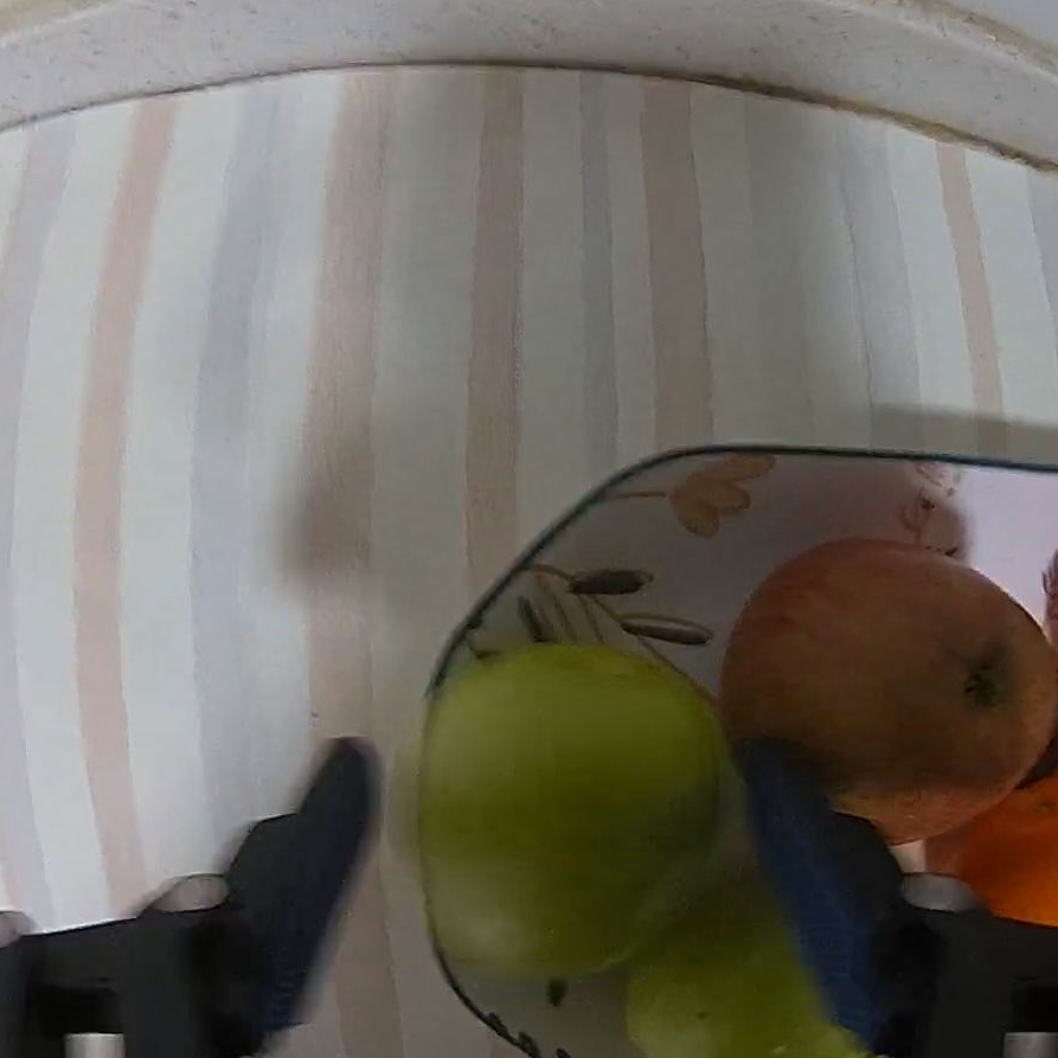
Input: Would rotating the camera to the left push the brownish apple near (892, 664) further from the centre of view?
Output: yes
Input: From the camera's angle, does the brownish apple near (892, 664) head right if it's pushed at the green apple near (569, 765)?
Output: no
